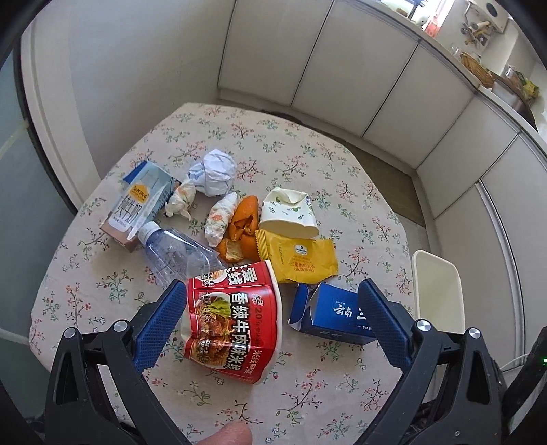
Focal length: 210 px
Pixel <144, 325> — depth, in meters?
Pixel <144, 325> sits about 0.068 metres away.
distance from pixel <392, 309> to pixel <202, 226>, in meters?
Straight line: 0.261 metres.
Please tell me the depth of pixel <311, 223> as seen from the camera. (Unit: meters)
I'd estimate 0.299 metres.
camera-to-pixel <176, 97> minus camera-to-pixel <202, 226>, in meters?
Pixel <176, 97> is farther by 0.332 metres.
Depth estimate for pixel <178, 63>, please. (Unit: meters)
It's 0.505 metres away.
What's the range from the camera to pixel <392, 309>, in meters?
The depth is 0.077 metres.
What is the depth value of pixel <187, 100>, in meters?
Somewhere near 0.703 metres.
